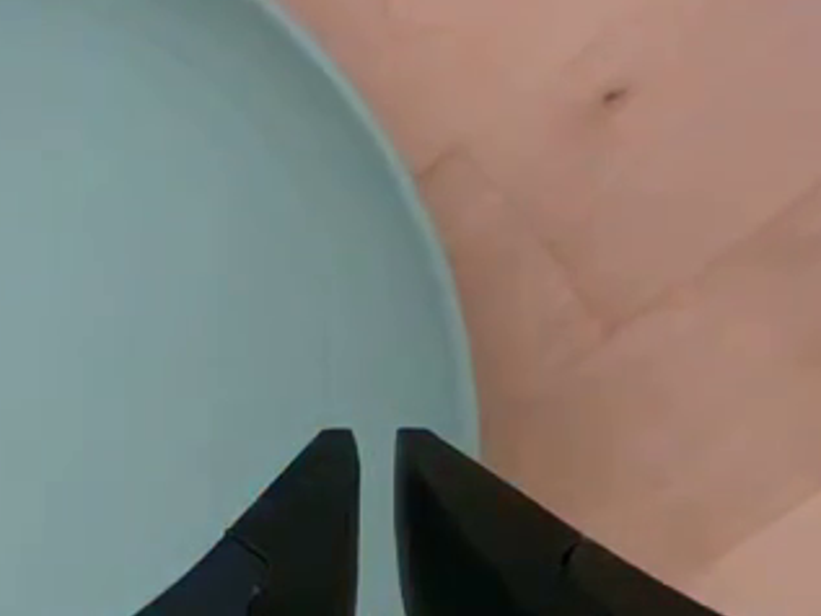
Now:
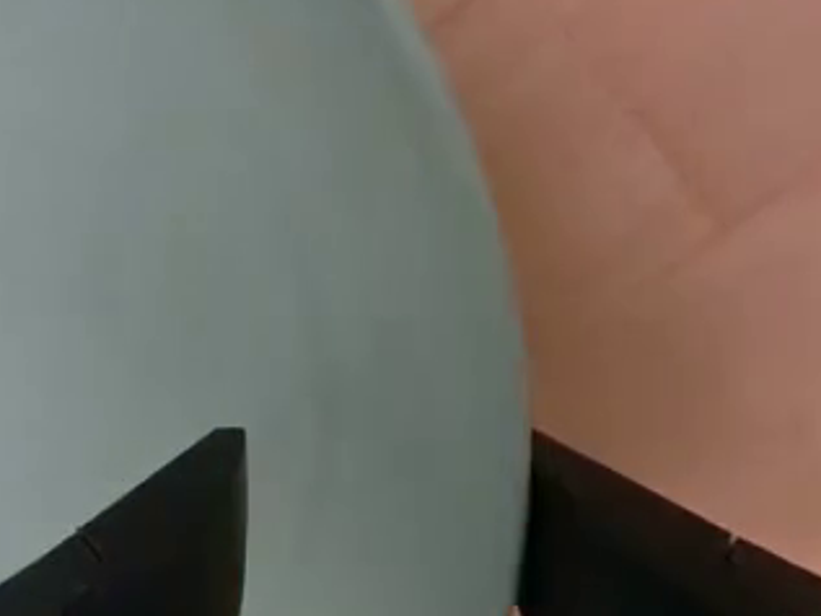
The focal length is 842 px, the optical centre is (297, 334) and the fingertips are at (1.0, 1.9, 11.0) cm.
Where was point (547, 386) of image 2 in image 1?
[491, 439]
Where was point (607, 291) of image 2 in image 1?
[533, 372]
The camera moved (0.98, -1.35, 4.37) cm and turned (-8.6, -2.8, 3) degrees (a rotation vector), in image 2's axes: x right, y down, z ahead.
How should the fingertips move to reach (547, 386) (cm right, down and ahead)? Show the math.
Match in image 1: (491, 439)
Lens distortion: small
Without the rotation = (491, 439) rotated by (8.6, 2.8, -3) degrees = (535, 301)
Parallax in y = 301 - 386 = -85 px
Pixels from centre = 301 - 334 = -33 px
Depth = (focal length * move down - pixels from centre * move ahead) / parallax = (842 * (-1.35) - (-33) * 4.37) / (-85) = (-1136.7 - (-144.21)) / (-85) = -992.49 / (-85) = 11.7 cm
Right of the camera = (x - centre x) * depth / focal length = (547 - 297) * 11.7 / 842 = 3.5 cm
Down from the camera = (y - centre y) * depth / focal length = (386 - 334) * 11.7 / 842 = 0.7 cm
From the fingertips = (right, down, depth) - fingertips = (3.5, 0.7, 11.7) - (1.0, 1.9, 11.0) = (2.5, -1.2, 0.7) cm
If I closed now, would that point be between the fingertips? maybe
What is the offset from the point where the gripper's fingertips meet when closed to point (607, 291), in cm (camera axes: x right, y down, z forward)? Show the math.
Match in image 1: (533, 372)
Lens distortion: small
Without the rotation = (533, 372) rotated by (8.6, 2.8, -3) degrees = (578, 231)
Parallax in y = 231 - 291 = -60 px
Pixels from centre = 231 - 334 = -103 px
Depth = (focal length * move down - pixels from centre * move ahead) / parallax = (842 * (-1.35) - (-103) * 4.37) / (-60) = (-1136.7 - (-450.11)) / (-60) = -686.59 / (-60) = 11.4 cm
Right of the camera = (x - centre x) * depth / focal length = (607 - 297) * 11.4 / 842 = 4.2 cm
Down from the camera = (y - centre y) * depth / focal length = (291 - 334) * 11.4 / 842 = -0.6 cm
From the fingertips = (right, down, depth) - fingertips = (4.2, -0.6, 11.4) - (1.0, 1.9, 11.0) = (3.2, -2.5, 0.4) cm
If I closed now, would that point be between the fingertips? no
